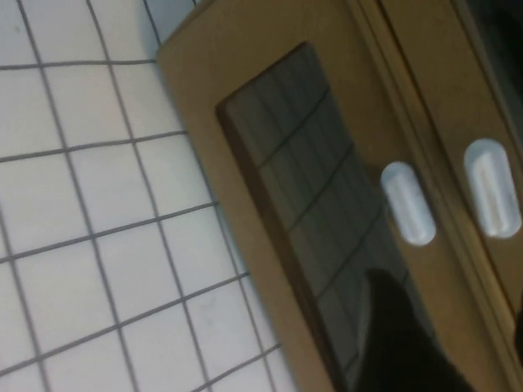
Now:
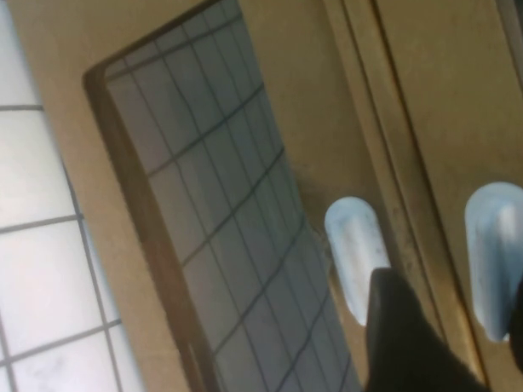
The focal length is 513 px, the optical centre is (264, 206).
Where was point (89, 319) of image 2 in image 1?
[228, 272]
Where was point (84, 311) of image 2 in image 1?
[224, 266]
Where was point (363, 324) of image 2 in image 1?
[412, 243]
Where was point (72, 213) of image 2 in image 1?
[210, 201]
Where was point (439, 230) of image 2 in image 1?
[451, 174]
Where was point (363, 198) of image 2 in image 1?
[403, 160]
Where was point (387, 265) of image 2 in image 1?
[424, 202]
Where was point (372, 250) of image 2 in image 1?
[413, 194]
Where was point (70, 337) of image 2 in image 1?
[217, 282]
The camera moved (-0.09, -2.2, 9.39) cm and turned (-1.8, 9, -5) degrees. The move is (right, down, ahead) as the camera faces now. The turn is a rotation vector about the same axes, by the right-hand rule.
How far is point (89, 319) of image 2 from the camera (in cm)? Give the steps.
Same point in image 1: (228, 272)
Lens distortion: small
Corrected for the turn = (228, 272) rotated by (1.8, -9, 5) degrees = (141, 250)
Shift in y = 250 - 319 = -69 px
Pixels from centre = 250 - 206 = 44 px
Depth = (focal length × move down - pixels from centre × move ahead) / shift = (513 × (-2.2) - 44 × 9.39) / (-69) = (-1128.6 - 413.16) / (-69) = -1541.76 / (-69) = 22.3 cm
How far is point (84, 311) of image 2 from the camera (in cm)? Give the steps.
Same point in image 1: (224, 266)
Lens distortion: small
Corrected for the turn = (224, 266) rotated by (1.8, -9, 5) degrees = (137, 244)
Shift in y = 244 - 311 = -67 px
Pixels from centre = 244 - 206 = 38 px
Depth = (focal length × move down - pixels from centre × move ahead) / shift = (513 × (-2.2) - 38 × 9.39) / (-67) = (-1128.6 - 356.82) / (-67) = -1485.42 / (-67) = 22.2 cm
